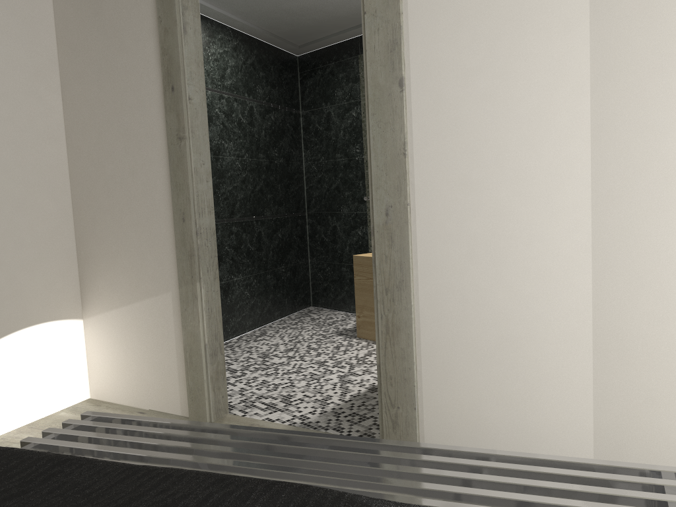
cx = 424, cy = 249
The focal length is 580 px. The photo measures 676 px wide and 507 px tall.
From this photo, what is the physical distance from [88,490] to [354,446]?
0.79 m

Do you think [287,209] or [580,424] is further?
[287,209]

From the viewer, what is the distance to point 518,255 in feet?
7.96

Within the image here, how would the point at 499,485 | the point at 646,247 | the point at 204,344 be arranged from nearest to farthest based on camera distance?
the point at 499,485
the point at 646,247
the point at 204,344

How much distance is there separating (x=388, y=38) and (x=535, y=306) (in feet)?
4.30

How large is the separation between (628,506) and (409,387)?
144 cm

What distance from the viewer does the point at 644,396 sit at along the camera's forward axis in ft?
7.55

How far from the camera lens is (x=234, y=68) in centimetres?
526

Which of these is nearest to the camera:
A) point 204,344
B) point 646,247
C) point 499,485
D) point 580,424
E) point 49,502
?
point 49,502

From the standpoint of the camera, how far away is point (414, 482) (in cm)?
137

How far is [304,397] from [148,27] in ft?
7.60

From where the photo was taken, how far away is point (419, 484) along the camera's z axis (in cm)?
136

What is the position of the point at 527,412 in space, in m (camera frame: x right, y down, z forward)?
(0.44, 0.70, 2.48)

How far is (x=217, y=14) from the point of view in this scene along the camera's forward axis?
486 cm

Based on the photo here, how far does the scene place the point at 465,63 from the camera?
2405mm

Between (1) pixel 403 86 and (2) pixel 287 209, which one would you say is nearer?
(1) pixel 403 86

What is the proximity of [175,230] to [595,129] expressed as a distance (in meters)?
2.29

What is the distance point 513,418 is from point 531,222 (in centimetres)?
86

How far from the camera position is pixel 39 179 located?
342 cm

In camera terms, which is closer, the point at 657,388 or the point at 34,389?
the point at 657,388

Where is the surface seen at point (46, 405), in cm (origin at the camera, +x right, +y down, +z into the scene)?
(-226, 93, 344)

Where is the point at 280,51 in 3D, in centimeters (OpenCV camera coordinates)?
(-150, -206, 601)

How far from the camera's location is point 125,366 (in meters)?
3.55
